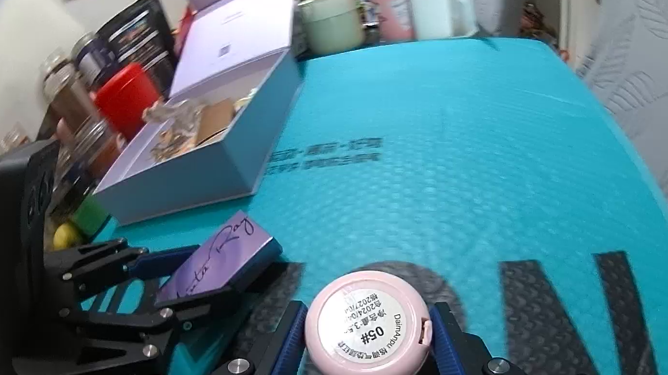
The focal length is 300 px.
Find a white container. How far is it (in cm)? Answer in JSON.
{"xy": [440, 1], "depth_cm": 32.8}
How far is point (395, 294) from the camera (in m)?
0.111
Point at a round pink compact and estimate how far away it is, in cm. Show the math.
Position in the image: (368, 334)
Opposite edges: (304, 332), (433, 332)
Apparent size = 433 - 304 = 129 px
True size ≈ 4.7 cm
Distance from the camera = focal length * true size / apparent size = 300 * 4.7 / 129 = 10.9 cm
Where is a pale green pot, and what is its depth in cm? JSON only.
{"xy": [328, 21], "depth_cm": 37.9}
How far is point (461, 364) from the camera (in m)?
0.078
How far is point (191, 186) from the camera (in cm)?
22.9
